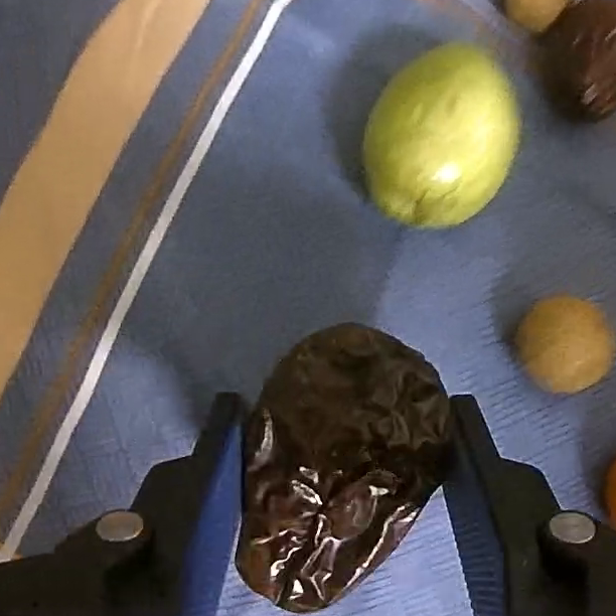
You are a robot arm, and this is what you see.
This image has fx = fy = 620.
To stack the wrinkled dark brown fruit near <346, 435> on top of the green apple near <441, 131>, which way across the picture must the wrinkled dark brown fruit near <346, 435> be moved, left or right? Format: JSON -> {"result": "right"}
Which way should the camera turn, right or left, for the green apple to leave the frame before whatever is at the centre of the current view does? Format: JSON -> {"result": "left"}
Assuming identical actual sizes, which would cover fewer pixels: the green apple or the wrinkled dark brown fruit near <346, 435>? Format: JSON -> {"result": "the green apple"}
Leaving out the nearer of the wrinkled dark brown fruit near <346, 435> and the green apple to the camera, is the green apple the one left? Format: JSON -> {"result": "yes"}
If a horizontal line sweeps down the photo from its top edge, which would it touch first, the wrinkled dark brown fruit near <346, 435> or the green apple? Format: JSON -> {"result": "the green apple"}
